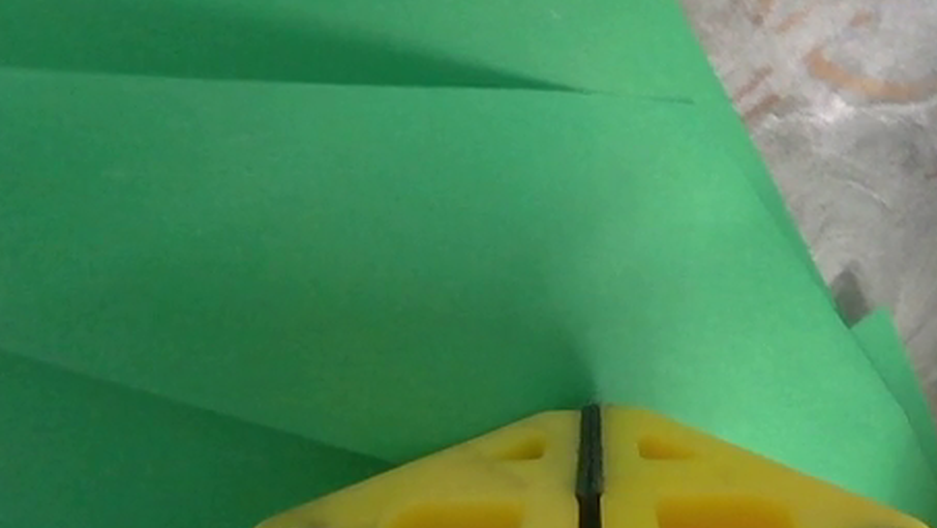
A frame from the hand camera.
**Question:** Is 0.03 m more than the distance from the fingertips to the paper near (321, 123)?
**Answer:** No.

